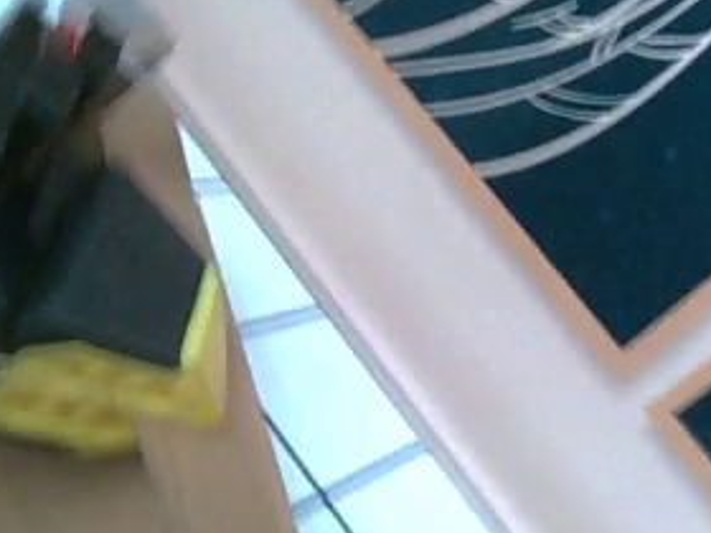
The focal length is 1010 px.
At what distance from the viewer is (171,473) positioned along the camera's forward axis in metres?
0.23

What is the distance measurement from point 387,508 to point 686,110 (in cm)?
25.4

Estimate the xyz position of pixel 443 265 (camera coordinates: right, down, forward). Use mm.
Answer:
(52, 0, 594)

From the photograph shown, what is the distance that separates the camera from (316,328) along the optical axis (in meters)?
0.58

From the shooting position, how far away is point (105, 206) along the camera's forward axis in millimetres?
235

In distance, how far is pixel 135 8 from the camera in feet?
0.98

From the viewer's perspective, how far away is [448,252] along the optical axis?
592 millimetres

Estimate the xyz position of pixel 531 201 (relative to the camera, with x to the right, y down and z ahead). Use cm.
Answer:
(9.8, -3.5, 56.0)

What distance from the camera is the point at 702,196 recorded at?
20.03 inches

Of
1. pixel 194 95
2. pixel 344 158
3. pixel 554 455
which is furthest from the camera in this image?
pixel 194 95

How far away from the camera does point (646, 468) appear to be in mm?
537

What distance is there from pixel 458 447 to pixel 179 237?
1.227 feet

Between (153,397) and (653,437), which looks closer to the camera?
(153,397)

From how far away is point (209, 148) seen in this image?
0.65 metres

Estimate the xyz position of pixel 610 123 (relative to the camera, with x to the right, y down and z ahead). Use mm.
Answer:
(134, -75, 531)

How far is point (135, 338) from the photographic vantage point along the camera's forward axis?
0.22 m

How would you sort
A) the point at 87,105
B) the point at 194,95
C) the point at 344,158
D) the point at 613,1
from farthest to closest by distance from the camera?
the point at 194,95, the point at 344,158, the point at 613,1, the point at 87,105

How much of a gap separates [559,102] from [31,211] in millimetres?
379

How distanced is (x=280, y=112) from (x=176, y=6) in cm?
11.0

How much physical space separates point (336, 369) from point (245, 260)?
0.269 feet

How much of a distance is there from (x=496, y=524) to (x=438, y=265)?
155mm

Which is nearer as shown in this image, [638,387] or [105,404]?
[105,404]

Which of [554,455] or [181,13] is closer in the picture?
[554,455]
